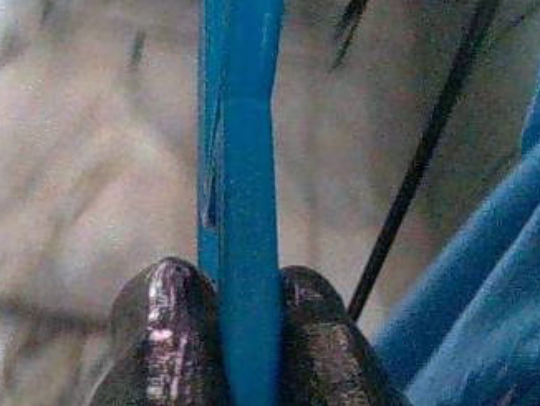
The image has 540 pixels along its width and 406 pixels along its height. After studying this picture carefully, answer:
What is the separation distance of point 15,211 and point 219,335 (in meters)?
0.900

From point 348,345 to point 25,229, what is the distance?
888 mm

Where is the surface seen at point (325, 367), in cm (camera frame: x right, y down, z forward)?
(0.6, 1.7, 6.8)

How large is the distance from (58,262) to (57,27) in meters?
0.470

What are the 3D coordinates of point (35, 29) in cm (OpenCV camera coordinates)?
(-39.8, -29.4, 112.7)

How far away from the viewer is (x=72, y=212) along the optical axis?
926 millimetres

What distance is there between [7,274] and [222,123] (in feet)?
2.736

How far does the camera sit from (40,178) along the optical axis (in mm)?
946

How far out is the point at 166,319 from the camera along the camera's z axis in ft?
0.237

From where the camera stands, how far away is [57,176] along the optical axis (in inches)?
37.64

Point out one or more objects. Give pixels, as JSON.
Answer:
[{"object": "bright blue hanger", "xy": [242, 130]}]

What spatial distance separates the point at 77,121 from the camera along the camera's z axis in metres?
1.025

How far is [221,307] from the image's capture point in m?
0.075

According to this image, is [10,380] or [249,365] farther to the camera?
[10,380]

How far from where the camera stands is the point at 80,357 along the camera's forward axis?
0.800 meters

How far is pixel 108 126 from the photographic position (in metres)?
1.036

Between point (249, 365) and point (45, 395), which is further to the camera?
point (45, 395)

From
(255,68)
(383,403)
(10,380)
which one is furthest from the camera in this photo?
(10,380)
